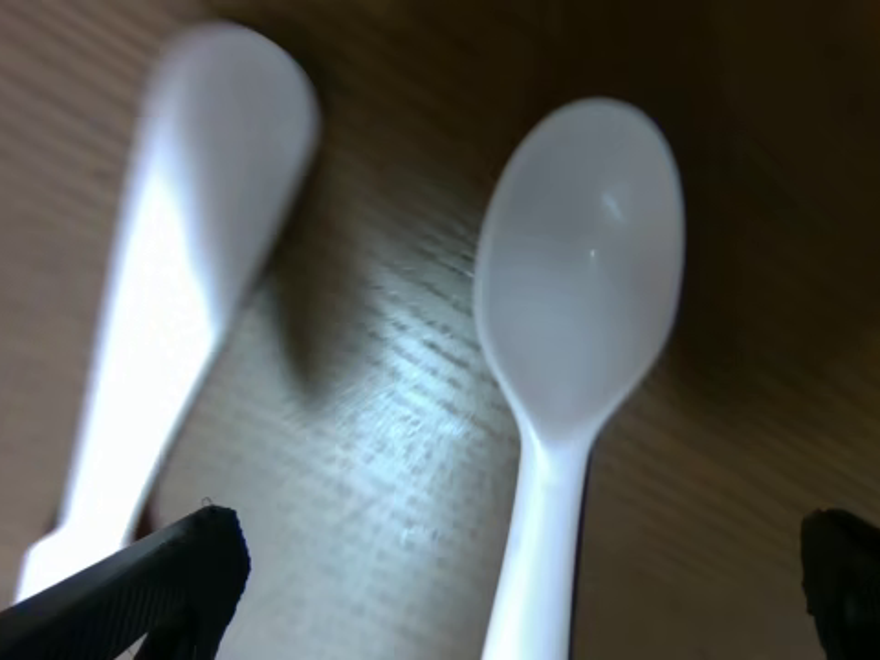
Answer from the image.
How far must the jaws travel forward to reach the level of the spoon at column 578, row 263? About 2.0 centimetres along the axis.
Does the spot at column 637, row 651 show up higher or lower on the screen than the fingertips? The spot at column 637, row 651 is lower in the frame.
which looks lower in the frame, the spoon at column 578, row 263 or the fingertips The fingertips are lower in the frame.
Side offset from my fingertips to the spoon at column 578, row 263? 1.1 centimetres right, approximately.
